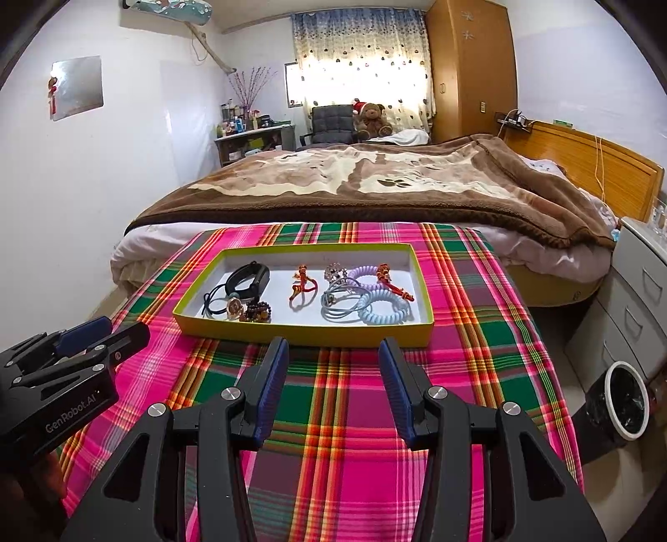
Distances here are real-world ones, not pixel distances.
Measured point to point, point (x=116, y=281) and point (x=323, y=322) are 34.4 inches apart.
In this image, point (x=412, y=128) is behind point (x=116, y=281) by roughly 59.4 inches.
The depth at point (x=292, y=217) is 24.1 inches.
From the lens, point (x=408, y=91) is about 78.9 inches away.
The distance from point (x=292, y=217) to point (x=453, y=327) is 18.6 inches.
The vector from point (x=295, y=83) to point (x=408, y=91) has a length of 46.1 inches.
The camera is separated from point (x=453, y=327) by 9.8 inches.
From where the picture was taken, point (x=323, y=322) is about 10.8 inches away.
